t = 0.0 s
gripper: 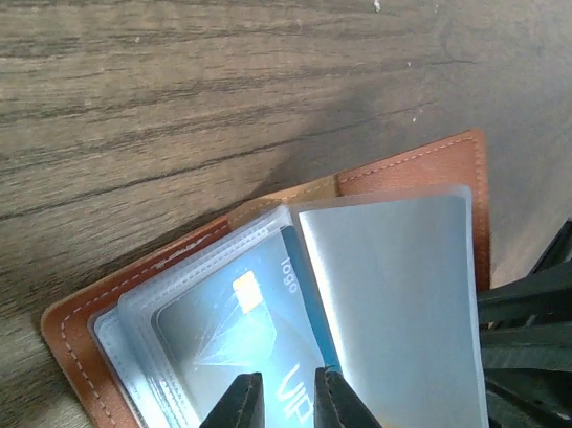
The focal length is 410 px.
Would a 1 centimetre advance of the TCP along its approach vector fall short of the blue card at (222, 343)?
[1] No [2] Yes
[2]
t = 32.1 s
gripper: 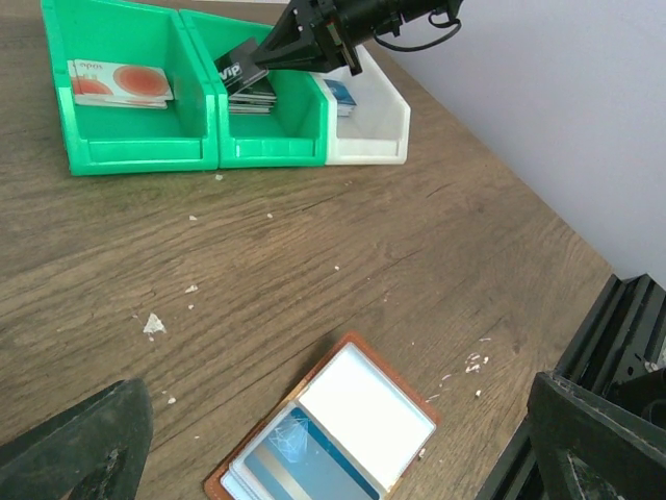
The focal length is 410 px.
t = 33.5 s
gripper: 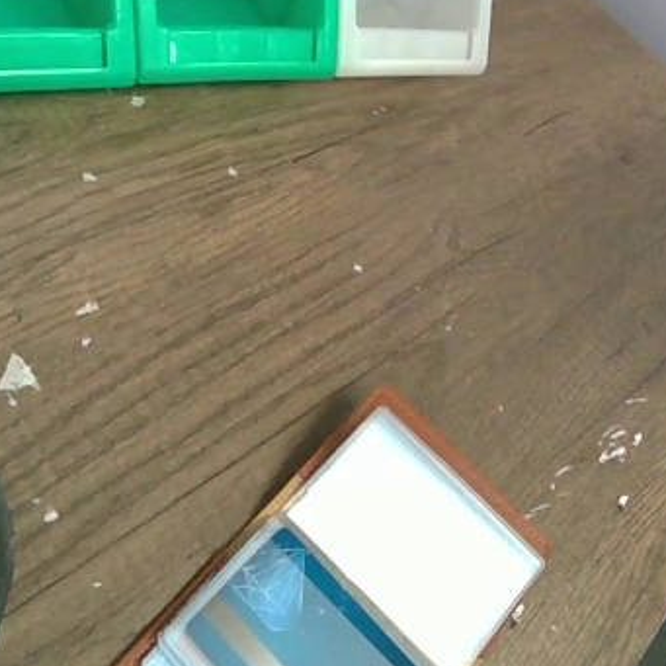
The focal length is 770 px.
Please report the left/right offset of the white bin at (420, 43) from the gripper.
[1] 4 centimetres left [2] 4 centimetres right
[2]
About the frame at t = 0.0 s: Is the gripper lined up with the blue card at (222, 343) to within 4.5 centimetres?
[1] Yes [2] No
[1]
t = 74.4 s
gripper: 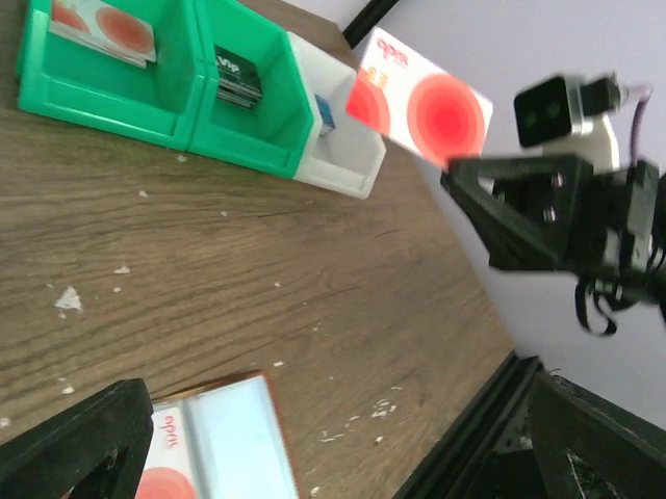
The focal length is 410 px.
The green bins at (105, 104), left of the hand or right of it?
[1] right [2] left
[2]
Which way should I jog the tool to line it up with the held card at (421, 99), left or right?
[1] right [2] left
[1]
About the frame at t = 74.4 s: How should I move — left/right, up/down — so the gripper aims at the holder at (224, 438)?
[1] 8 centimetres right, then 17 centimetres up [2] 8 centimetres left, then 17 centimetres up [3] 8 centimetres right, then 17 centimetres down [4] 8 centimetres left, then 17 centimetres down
[4]
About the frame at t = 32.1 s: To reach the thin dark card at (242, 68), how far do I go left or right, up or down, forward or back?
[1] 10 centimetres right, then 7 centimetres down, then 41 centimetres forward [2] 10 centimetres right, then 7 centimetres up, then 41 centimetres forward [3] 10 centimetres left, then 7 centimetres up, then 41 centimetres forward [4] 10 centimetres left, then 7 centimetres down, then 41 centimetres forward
[3]
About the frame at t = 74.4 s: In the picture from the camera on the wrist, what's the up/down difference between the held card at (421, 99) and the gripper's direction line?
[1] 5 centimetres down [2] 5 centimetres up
[2]
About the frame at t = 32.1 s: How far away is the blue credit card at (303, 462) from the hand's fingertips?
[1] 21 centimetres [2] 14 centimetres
[1]
